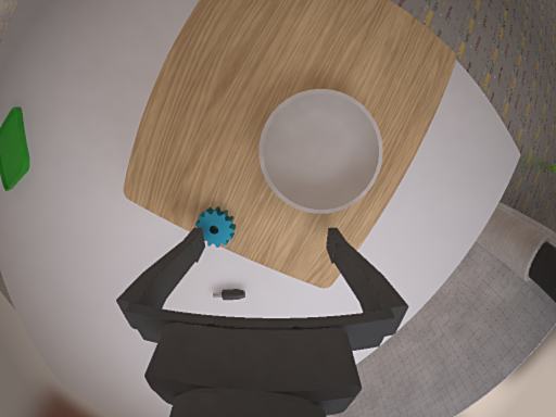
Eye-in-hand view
1. Can you measure the bowl at (320, 151) to the gear at (220, 223)?
A) 50 millimeters
B) 96 millimeters
C) 26 millimeters
B
2. camera to the gear at (220, 223) distance pls
A) 175 millimeters
B) 51 millimeters
C) 77 millimeters
D) 117 millimeters
A
3. How long would a straight line from the spot at (124, 72) to the plug at (230, 294) be?
A) 232 millimeters
B) 488 millimeters
C) 53 millimeters
D) 111 millimeters
A
4. From this vantage point, how far off is the bowl at (320, 151)?
A) 162 millimeters
B) 231 millimeters
A
